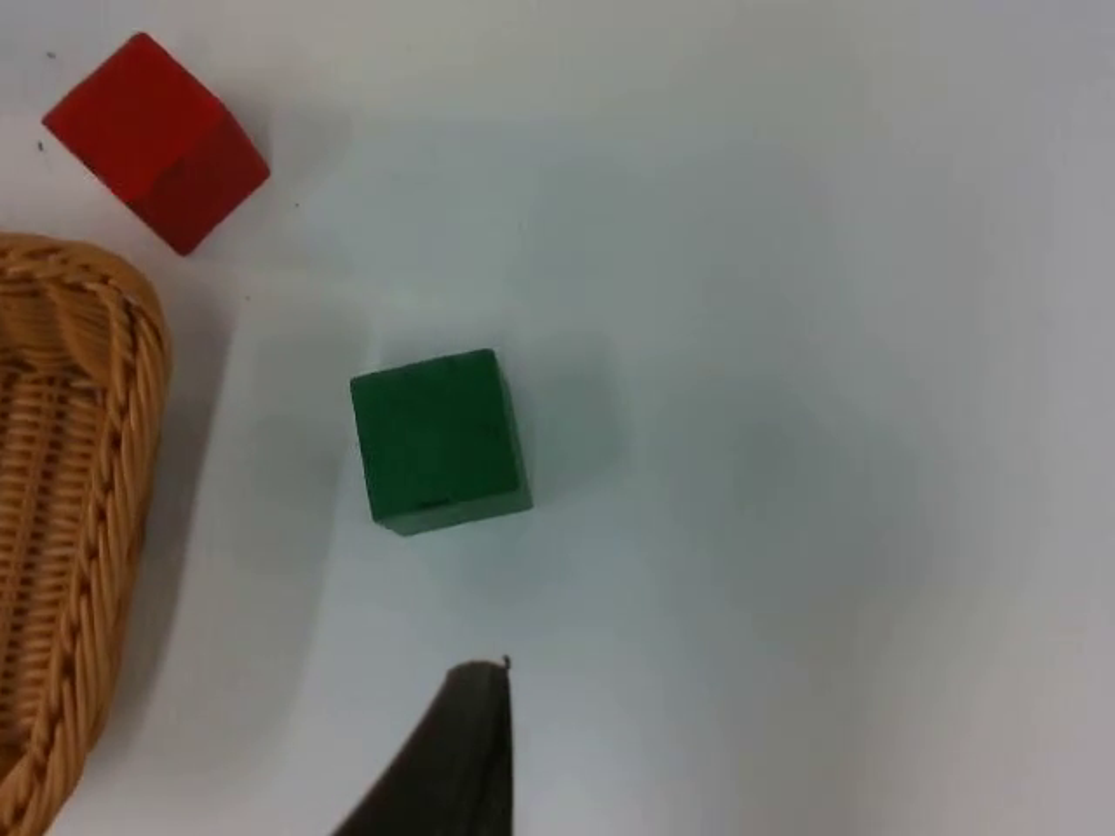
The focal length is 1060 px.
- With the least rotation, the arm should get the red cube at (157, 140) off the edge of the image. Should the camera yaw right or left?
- Right
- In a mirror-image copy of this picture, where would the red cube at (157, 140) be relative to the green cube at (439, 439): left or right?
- Right
